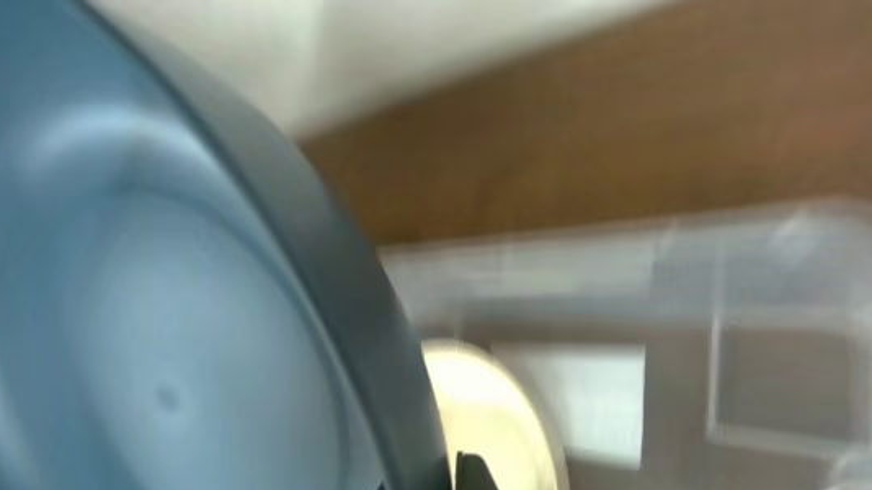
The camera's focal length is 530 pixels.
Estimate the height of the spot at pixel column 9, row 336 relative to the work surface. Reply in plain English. Its height is 31.8 centimeters.
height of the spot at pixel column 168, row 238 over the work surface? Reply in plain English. It's 29.1 centimeters up.
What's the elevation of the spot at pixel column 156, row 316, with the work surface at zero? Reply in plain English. It's 28.4 centimeters up.
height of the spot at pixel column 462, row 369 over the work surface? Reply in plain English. Its height is 3.4 centimeters.
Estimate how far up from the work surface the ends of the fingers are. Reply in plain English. The tips are 28.1 centimeters up.
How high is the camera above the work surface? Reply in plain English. The camera is at 35.3 centimeters.
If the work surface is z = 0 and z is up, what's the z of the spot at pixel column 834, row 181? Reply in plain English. Its height is 0.0 centimeters.
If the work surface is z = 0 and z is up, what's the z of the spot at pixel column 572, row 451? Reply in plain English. Its height is 0.0 centimeters.
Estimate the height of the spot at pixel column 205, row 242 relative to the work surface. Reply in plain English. Its height is 28.3 centimeters.
